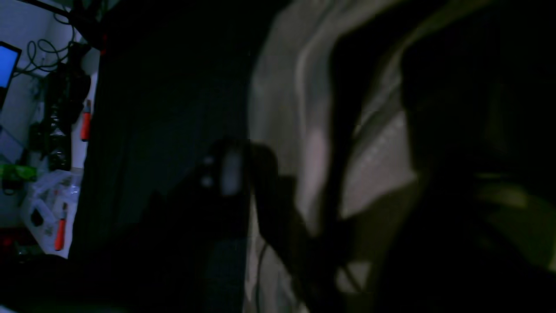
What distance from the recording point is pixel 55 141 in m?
0.683

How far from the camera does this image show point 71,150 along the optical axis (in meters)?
0.693

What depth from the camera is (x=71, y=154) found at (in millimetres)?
684
